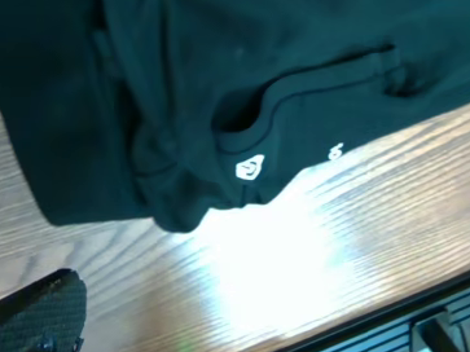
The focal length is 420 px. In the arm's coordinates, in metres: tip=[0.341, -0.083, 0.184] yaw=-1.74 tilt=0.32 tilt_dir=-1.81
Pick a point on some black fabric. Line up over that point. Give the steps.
Black fabric: pixel (202, 60)
Going straight down, the gripper lands at: (188, 67)
Offset right in the picture ≈ 0.010 m
Offset up in the picture ≈ 0.004 m
Picture right, in the arm's axes = (cos(yaw), sin(yaw)) = (cos(-1.74), sin(-1.74)) = (-0.168, -0.986)
Picture up, in the arm's axes = (-sin(yaw), cos(yaw)) = (0.986, -0.168)
Move = offset right × picture right + offset up × picture up = 0.010 × (-0.168, -0.986) + 0.004 × (0.986, -0.168) = (0.002, -0.011) m
Goal = tip + move = (0.341, -0.083) + (0.002, -0.011) = (0.343, -0.094) m
Length of the move = √(0.002² + (-0.011)²) = 0.011 m
Lined up already (within 0.02 m)? 0.011 < 0.02, so yes
